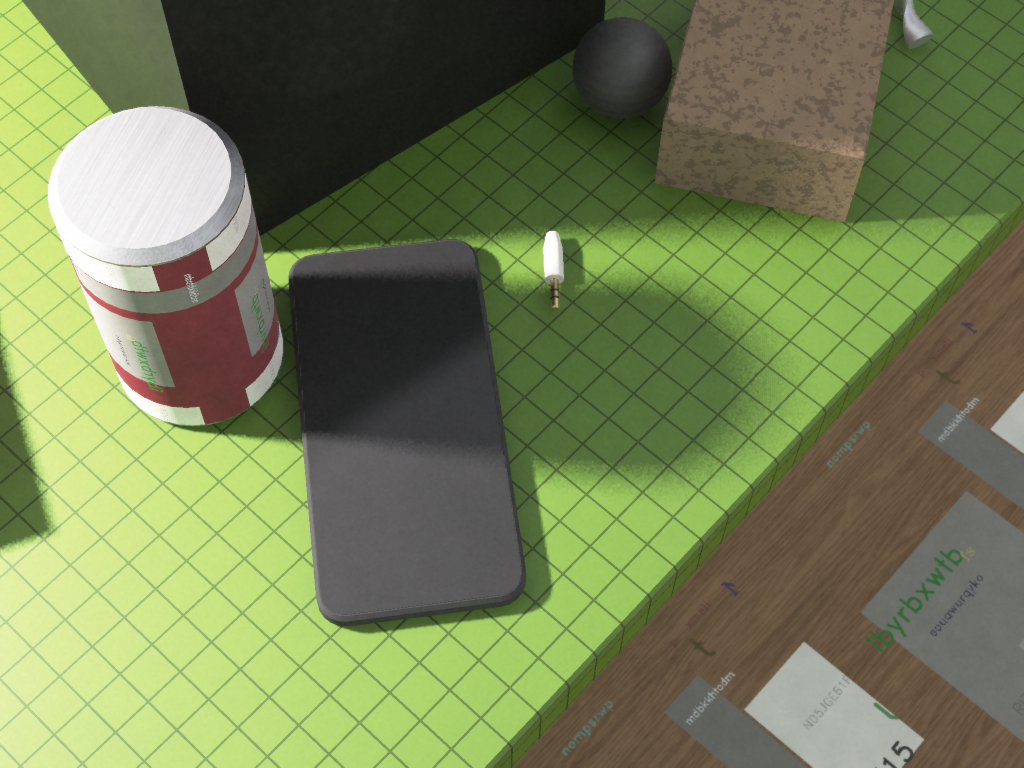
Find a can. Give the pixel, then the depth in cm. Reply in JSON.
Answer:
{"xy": [170, 262], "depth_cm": 54.1}

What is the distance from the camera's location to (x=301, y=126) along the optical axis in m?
0.649

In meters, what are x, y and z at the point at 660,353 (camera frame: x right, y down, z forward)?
(0.060, -0.012, 0.661)

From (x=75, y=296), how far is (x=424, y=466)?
166mm

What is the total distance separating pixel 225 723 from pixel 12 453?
0.141 m

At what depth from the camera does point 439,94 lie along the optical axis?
2.279ft

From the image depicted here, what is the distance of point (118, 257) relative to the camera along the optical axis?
53.9 cm

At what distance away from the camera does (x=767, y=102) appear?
0.666 m

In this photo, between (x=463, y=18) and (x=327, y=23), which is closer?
(x=327, y=23)

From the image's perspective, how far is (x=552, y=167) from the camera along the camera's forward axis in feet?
2.314

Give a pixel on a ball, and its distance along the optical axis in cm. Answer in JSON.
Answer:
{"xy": [622, 67], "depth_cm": 68.4}

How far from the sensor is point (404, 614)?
600 mm

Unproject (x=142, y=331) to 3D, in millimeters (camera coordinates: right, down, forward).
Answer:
(-130, -18, 577)

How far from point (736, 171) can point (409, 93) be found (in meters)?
0.139

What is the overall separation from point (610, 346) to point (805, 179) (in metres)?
0.106

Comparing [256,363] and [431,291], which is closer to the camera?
[256,363]

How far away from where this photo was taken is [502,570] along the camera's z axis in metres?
0.606

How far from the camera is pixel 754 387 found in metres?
0.654

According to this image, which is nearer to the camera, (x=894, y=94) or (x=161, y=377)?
(x=161, y=377)
